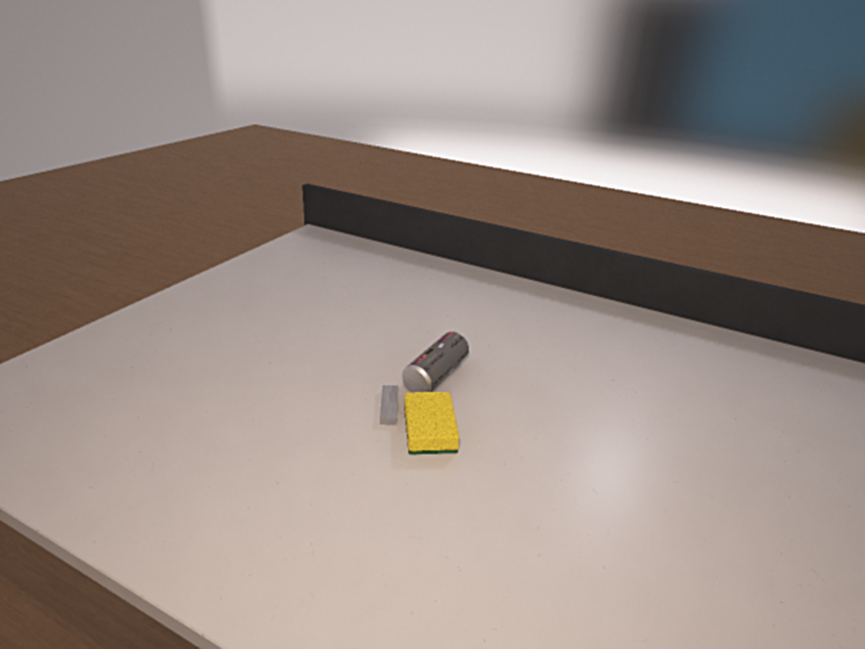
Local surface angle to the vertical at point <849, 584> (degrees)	90
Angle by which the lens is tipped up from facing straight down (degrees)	61
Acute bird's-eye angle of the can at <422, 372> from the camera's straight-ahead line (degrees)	29
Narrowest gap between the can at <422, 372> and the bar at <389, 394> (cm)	1
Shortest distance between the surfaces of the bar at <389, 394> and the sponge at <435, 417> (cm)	1
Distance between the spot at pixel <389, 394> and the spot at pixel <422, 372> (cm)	6
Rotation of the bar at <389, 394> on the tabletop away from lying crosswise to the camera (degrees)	88
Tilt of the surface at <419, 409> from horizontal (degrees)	0
